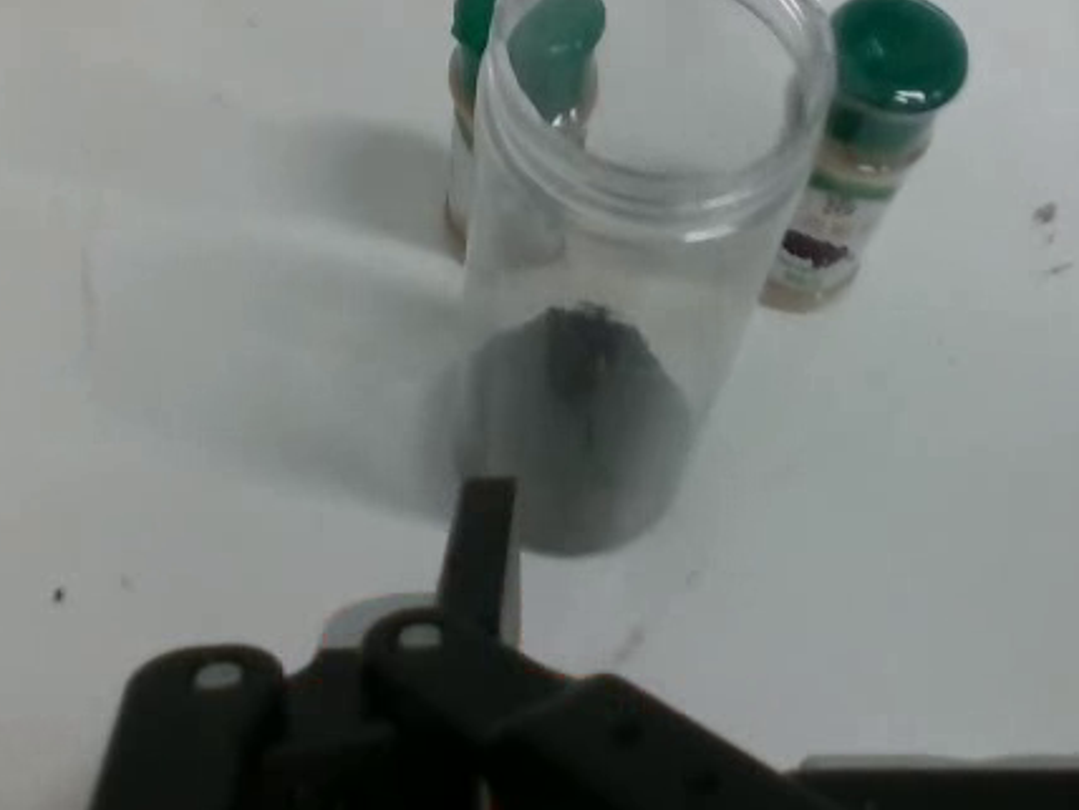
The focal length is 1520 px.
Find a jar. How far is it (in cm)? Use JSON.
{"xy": [618, 261], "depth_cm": 27.7}
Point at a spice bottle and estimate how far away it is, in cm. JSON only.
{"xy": [898, 46], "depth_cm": 37.3}
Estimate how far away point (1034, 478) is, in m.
0.436
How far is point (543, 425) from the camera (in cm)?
34.4
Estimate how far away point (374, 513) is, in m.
0.408
